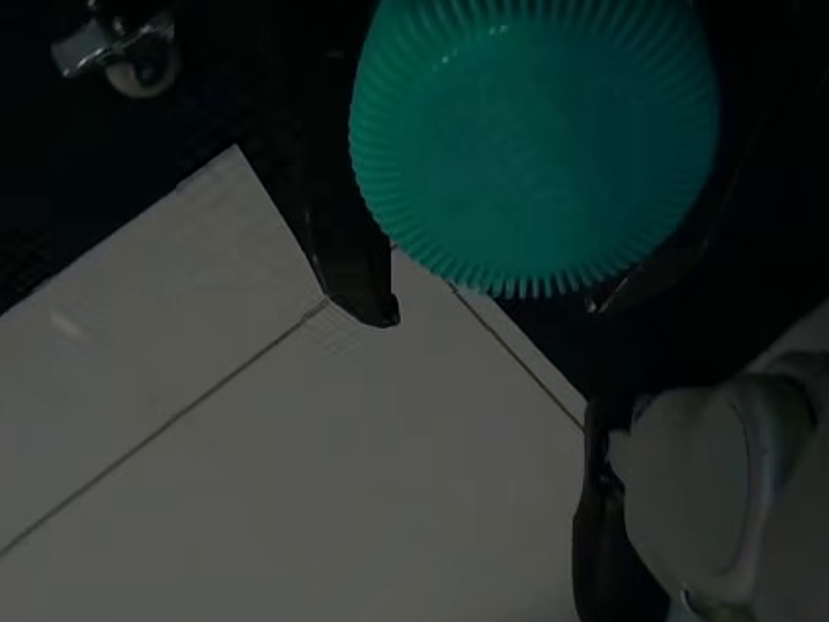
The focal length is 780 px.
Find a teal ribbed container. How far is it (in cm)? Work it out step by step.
Pixel: (532, 122)
Endpoints: (352, 106), (716, 106)
Apparent span = 716 - 352 = 364 px
Real span: about 3.0 cm
Distance from the camera = focal length * real span / apparent span = 780 * 3.0 / 364 = 6.4 cm
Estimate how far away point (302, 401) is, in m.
0.673
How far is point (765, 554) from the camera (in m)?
0.251
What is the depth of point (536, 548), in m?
0.618
